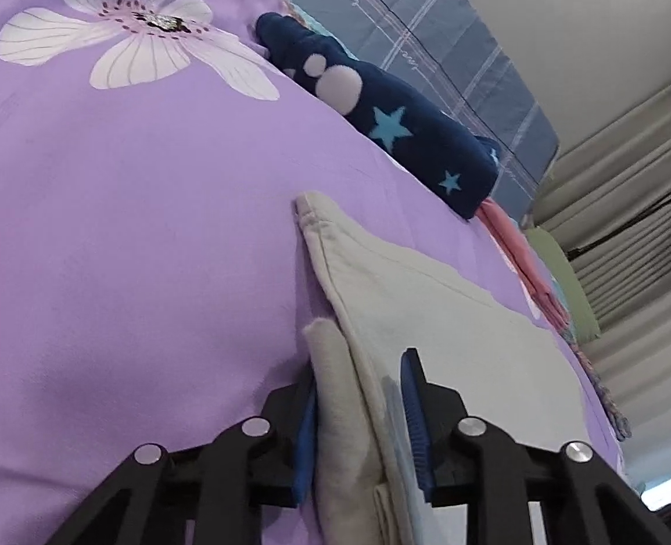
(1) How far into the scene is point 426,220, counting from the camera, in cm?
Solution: 28.8 centimeters
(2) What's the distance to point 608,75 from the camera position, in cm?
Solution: 114.3 centimeters
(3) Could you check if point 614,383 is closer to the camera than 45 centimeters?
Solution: no
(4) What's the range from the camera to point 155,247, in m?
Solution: 0.106 meters
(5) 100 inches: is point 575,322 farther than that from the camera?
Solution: no
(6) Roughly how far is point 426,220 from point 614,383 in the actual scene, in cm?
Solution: 138.9 centimeters
